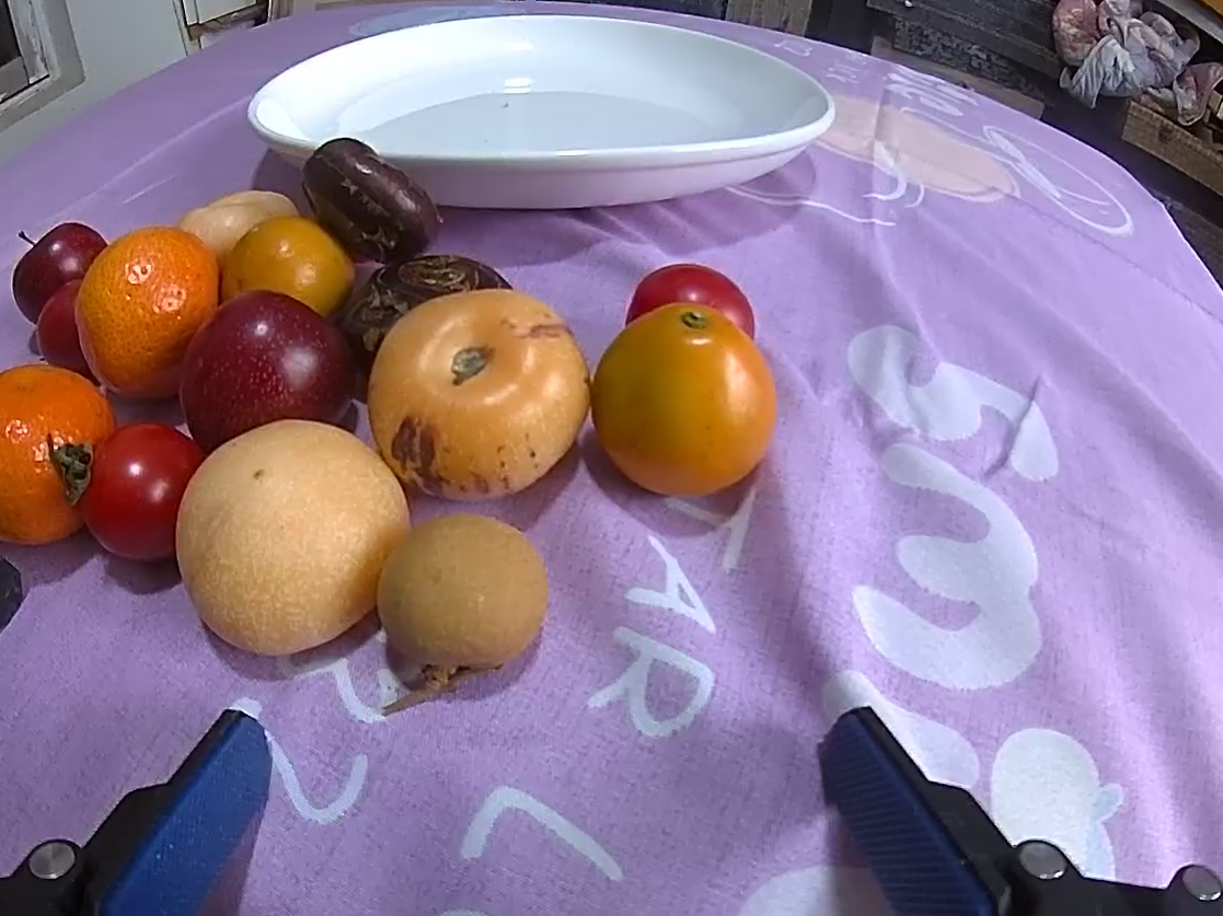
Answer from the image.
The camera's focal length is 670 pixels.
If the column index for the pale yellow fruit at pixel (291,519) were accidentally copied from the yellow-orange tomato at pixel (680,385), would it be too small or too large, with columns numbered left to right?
too large

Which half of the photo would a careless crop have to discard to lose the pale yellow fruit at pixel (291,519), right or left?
left

